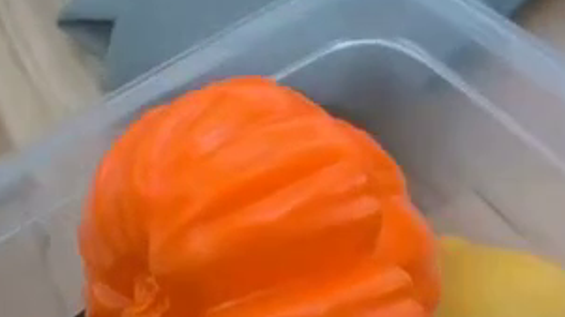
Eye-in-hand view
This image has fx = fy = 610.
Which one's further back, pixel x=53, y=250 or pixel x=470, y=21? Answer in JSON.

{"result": "pixel x=53, y=250"}

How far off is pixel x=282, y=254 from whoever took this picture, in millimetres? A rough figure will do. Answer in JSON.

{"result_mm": 68}

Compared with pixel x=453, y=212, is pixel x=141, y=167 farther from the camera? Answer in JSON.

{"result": false}

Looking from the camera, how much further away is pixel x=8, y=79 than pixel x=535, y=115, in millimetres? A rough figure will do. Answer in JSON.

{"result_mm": 111}

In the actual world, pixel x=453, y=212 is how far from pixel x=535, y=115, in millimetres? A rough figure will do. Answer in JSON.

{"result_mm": 61}

